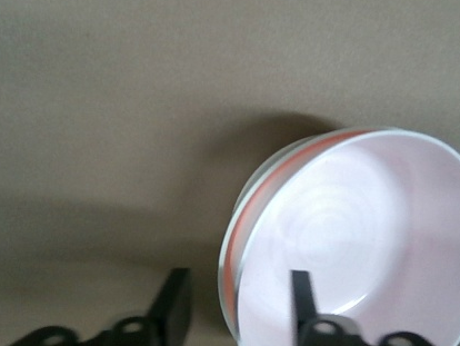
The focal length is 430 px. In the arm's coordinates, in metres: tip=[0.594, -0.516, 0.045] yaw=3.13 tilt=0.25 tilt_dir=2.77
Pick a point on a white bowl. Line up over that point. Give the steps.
White bowl: pixel (380, 213)
Going straight down, the gripper lands at: (239, 311)
Gap right in the image ≈ 0.076 m
Gap up in the image ≈ 0.021 m
Image right, in the arm's axes = (cos(yaw), sin(yaw)) = (cos(3.13), sin(3.13)) = (-1.000, 0.012)
Image up, in the arm's axes = (-sin(yaw), cos(yaw)) = (-0.012, -1.000)
Move = gap right × image right + gap up × image up = 0.076 × (-1.000, 0.012) + 0.021 × (-0.012, -1.000) = (-0.076, -0.020) m
Goal = tip + move = (0.594, -0.516) + (-0.076, -0.020) = (0.518, -0.536) m
Distance to move = √((-0.076)² + (-0.020)²) = 0.079 m
Lined up before moving (within 0.02 m)? 0.079 ≥ 0.02, so no
